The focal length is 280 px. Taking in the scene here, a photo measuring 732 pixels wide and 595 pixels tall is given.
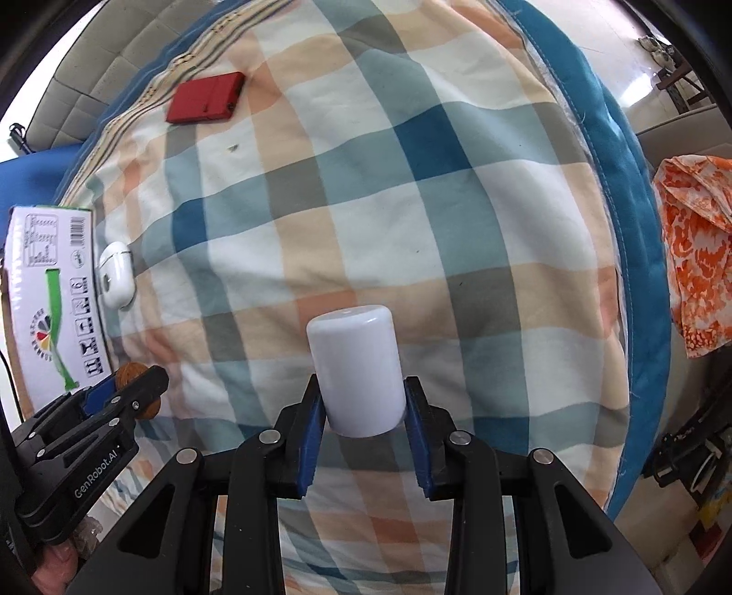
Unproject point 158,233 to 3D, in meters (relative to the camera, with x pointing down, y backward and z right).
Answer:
(-0.055, -0.155, -0.144)

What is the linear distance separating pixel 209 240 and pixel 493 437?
190mm

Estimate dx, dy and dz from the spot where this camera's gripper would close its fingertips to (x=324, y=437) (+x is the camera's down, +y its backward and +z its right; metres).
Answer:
(0.035, -0.019, -0.023)

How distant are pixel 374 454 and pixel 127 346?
224 mm

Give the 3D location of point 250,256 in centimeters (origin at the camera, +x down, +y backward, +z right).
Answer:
(-2.9, -13.9, -6.0)

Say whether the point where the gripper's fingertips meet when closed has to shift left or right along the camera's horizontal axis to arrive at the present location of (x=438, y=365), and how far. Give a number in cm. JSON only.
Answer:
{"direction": "right", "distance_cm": 3.4}

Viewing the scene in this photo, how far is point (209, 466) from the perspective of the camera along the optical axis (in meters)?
0.065

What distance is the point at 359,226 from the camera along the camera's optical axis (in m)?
0.124

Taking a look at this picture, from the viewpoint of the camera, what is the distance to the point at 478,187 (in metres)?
0.102

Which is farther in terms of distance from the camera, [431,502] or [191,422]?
[191,422]

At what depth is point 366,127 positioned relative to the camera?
0.111 metres

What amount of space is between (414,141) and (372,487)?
186 millimetres

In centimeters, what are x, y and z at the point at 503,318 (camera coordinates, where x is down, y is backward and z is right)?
(0.3, -11.3, 6.1)

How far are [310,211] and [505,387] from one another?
12.5 cm

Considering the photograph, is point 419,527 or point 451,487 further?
point 419,527

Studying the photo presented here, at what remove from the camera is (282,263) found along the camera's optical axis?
0.135 meters

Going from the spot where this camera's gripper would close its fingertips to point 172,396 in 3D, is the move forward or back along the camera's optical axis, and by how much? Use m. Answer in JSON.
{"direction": "forward", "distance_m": 0.047}

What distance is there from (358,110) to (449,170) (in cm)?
5.3

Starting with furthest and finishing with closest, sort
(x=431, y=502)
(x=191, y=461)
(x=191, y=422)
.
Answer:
1. (x=191, y=422)
2. (x=431, y=502)
3. (x=191, y=461)

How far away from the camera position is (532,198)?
0.094 meters

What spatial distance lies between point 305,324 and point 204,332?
0.074 m

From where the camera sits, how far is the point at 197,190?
0.465ft

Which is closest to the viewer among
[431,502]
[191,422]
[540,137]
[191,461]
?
[191,461]

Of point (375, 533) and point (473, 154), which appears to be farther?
point (375, 533)

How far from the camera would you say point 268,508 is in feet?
0.170

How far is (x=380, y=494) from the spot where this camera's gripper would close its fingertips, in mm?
78

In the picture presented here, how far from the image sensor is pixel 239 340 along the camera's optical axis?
15.0 cm
